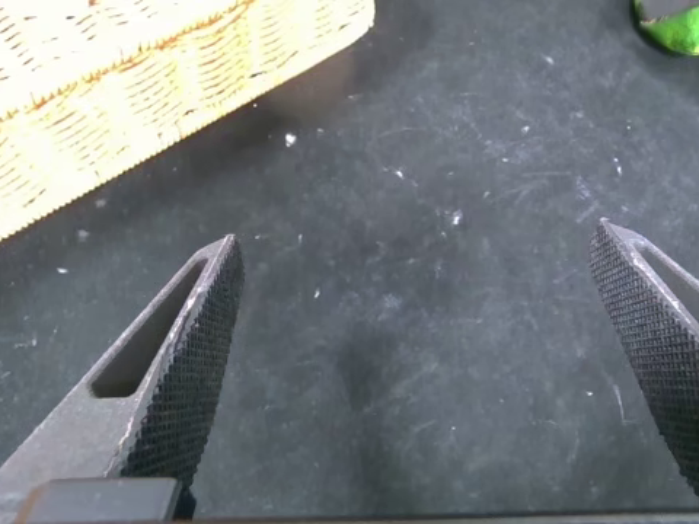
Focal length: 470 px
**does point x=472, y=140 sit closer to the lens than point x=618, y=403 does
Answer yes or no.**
no

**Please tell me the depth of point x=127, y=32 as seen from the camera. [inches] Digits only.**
6.5

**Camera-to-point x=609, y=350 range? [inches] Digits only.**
8.6

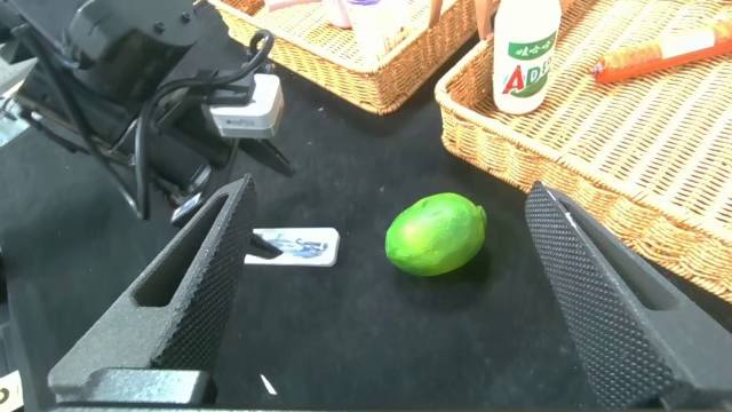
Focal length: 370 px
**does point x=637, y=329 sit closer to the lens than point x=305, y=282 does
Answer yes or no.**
yes

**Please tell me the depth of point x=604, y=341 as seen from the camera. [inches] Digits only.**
3.1

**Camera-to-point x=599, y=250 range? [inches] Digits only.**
3.5

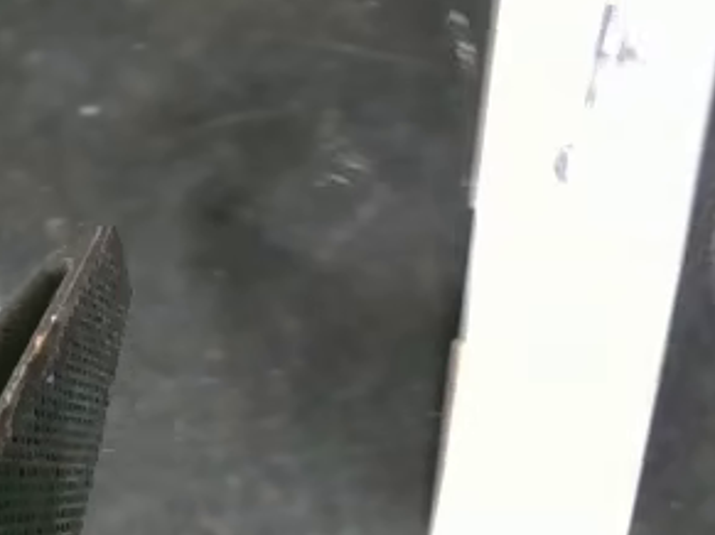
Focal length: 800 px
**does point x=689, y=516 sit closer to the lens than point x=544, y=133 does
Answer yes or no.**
no

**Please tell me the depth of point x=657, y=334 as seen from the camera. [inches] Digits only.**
5.9

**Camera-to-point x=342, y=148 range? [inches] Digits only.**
5.7

